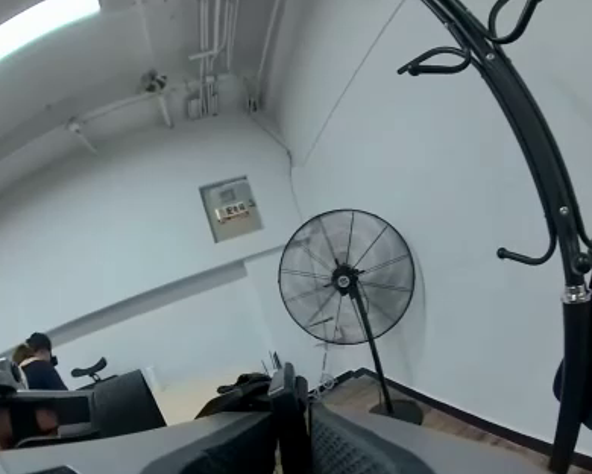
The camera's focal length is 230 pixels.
Checking: how far is pixel (234,301) from my camera right now?
[A] 2.2 m [B] 1.3 m

[A]

Are the camera and the strap at (286,450) separated by more than 0.05 m?
[A] No [B] Yes

[B]

What depth would a depth sensor at the camera report for pixel (210,193)?
[A] 2.4 m [B] 4.7 m [C] 18.2 m [D] 9.3 m

[A]

How much extra depth does pixel (173,334) have over pixel (167,438)?
[A] 7.1 m [B] 1.9 m [C] 13.7 m [D] 3.6 m

[B]

